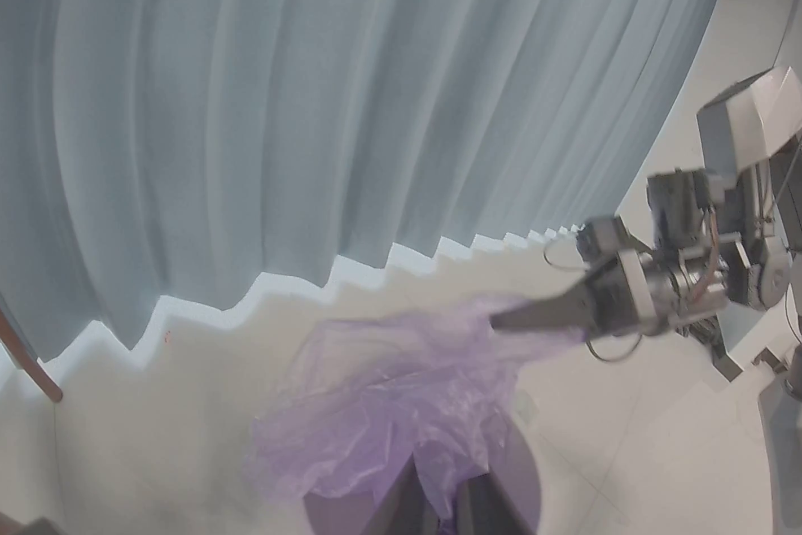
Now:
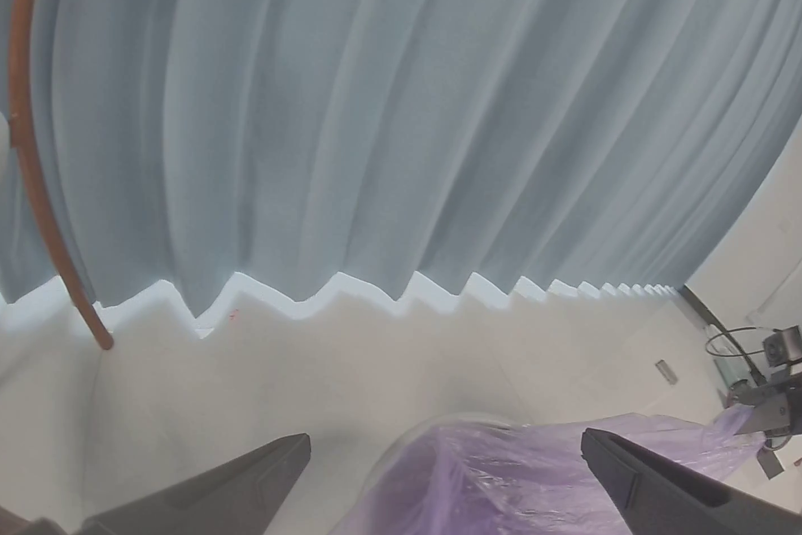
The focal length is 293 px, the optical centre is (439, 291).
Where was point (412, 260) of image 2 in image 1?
[328, 244]
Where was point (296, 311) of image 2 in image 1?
[227, 320]
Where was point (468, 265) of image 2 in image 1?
[385, 238]
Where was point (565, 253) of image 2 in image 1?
[479, 207]
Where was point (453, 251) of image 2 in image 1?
[367, 226]
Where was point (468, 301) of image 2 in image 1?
[394, 272]
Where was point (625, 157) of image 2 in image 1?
[519, 105]
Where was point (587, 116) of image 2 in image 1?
[471, 72]
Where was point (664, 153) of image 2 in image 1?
[559, 96]
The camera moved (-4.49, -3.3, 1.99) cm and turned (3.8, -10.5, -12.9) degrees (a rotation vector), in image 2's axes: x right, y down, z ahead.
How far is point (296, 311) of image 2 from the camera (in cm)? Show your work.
In image 1: (227, 320)
Lens distortion: too large to triangulate
Depth ~ 55.4 cm
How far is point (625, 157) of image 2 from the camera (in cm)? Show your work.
In image 1: (519, 105)
Lens distortion: too large to triangulate
Depth ~ 67.5 cm
